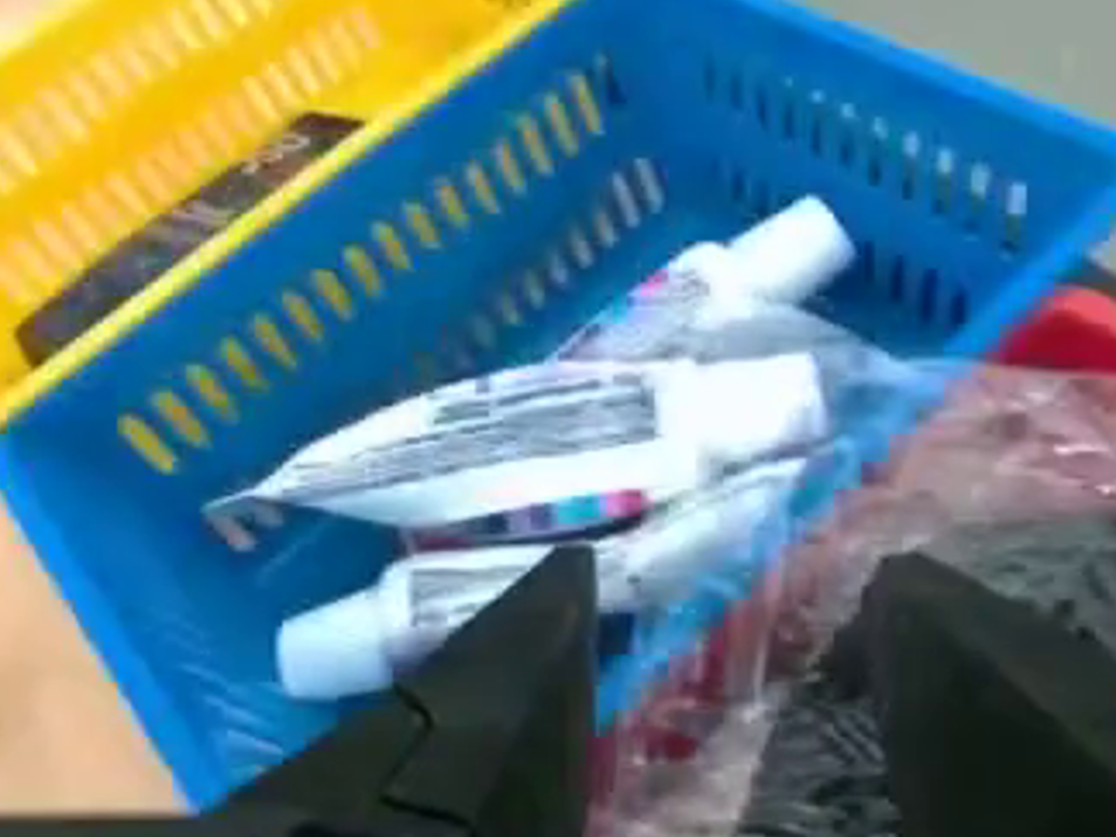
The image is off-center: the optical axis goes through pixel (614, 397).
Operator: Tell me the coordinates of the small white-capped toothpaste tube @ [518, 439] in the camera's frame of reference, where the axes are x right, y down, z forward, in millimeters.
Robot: (-15, 6, 173)
